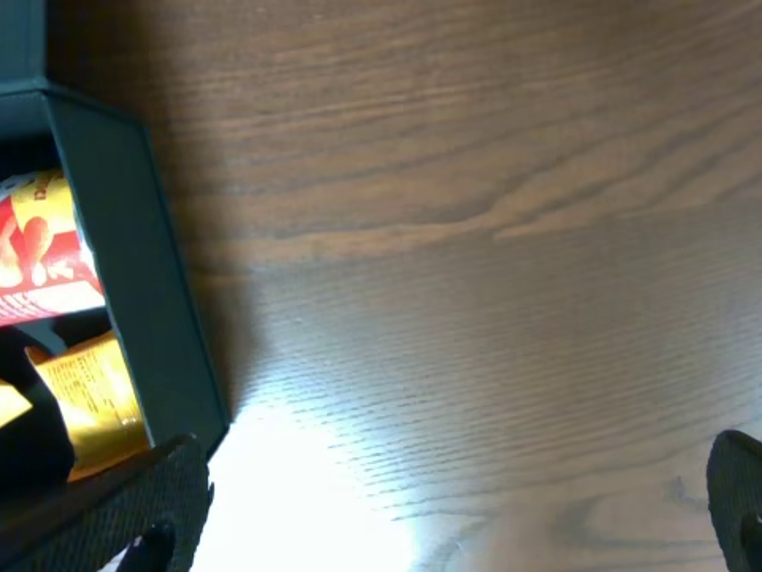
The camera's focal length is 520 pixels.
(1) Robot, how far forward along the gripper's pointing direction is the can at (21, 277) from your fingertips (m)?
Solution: Roughly 0.108 m ahead of the tips.
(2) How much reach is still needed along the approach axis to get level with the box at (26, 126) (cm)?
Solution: Approx. 16.0 cm.
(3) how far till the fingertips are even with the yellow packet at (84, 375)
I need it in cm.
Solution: About 12.5 cm.
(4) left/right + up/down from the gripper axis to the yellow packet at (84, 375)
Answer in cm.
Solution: In the gripper's frame, pointing the fingers straight at the yellow packet at (84, 375) calls for a shift of 17.0 cm to the left and 6.6 cm down.
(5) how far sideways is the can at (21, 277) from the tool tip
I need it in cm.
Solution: Close to 16.7 cm to the left.
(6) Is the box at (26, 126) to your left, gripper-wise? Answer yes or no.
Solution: Yes.
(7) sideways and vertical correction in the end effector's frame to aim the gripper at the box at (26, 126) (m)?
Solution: The in-plane displacement from the gripper axis to the box at (26, 126) amounts to 0.188 m to the left and 0.041 m up.
